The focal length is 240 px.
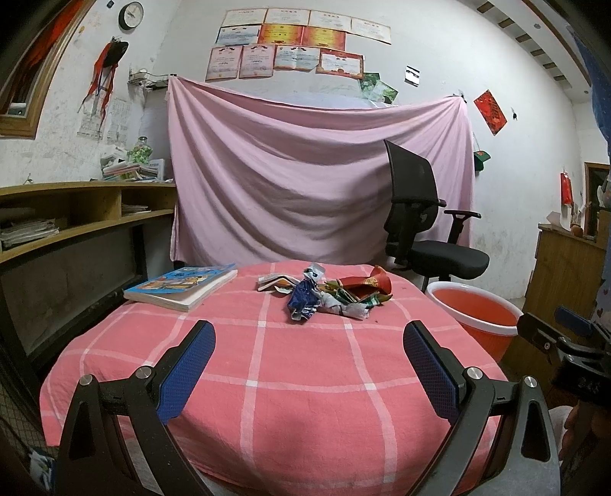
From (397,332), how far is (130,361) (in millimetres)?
312

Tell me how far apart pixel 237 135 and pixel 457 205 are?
4.526ft

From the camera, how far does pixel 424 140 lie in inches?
45.67

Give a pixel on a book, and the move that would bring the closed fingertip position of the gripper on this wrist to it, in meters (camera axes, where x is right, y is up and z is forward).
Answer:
[181,286], offset (-0.188, -0.009, 0.185)

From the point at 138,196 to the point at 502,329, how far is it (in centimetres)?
139.7

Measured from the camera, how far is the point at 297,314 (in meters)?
0.277

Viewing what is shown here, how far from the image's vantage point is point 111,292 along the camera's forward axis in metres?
0.906

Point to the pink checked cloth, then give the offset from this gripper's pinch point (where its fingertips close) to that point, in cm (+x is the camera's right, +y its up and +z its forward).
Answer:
(275, 382), offset (-2.7, -7.5, 5.5)

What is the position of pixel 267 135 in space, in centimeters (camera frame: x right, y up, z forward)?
(-19.9, 62.5, 107.5)

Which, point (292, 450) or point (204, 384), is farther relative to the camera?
point (204, 384)

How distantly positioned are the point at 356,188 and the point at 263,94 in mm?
746

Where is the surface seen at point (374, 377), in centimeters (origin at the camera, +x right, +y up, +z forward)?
(6.4, -11.4, 19.5)

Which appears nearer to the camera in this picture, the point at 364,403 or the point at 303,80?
the point at 364,403

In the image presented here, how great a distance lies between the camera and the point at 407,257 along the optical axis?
0.874 meters

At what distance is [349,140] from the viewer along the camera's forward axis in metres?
1.116

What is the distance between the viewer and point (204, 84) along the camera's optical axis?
36.52 inches

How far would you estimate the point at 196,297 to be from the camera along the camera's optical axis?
31.3 centimetres

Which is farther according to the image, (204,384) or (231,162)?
(231,162)

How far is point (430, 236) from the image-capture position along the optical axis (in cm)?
126.2
